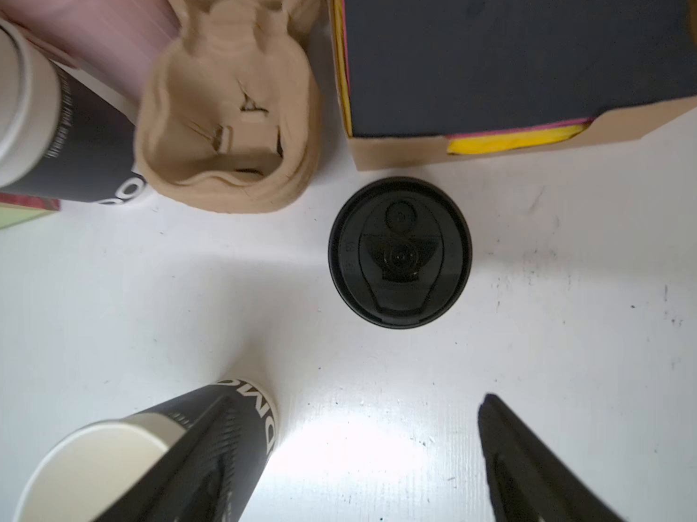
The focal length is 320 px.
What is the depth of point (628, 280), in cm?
21.8
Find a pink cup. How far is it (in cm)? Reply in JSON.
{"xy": [93, 5], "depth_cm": 17.6}
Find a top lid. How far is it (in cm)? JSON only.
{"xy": [399, 237], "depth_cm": 19.0}
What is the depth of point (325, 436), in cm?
22.6
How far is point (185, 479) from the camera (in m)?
0.070
